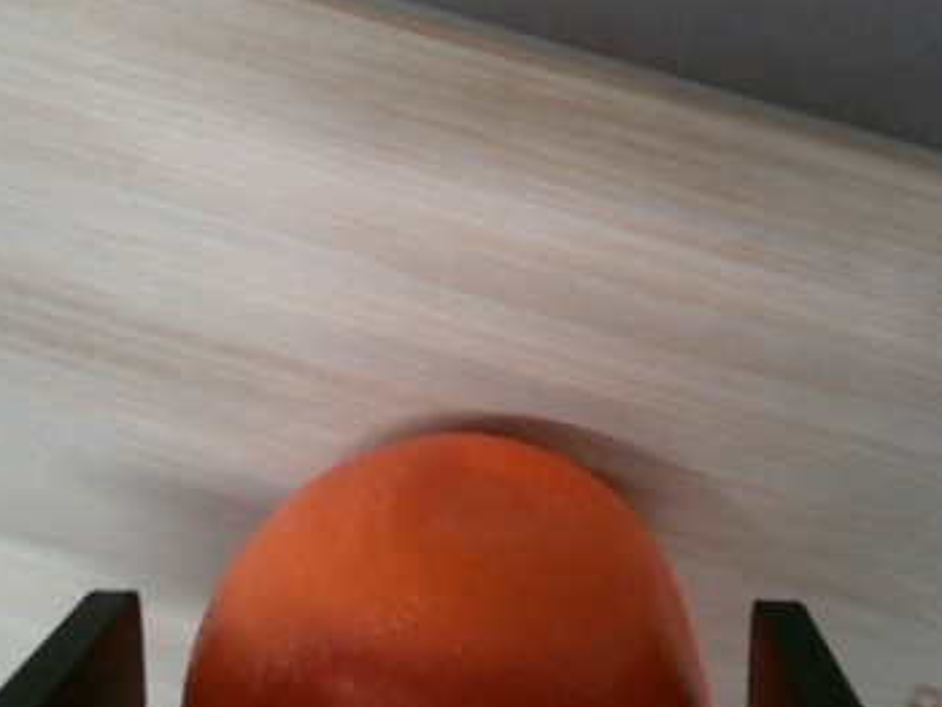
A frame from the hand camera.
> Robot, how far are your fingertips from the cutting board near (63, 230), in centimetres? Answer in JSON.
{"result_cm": 9}
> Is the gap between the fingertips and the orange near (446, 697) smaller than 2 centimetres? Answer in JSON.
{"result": false}
